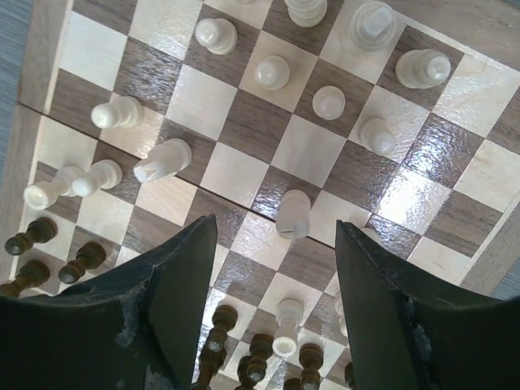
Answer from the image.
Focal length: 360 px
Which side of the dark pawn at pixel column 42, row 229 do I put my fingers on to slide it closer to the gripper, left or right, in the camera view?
Left.
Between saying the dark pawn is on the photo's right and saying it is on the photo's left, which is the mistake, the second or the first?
The first.
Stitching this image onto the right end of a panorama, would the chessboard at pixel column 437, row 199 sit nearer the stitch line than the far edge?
No.
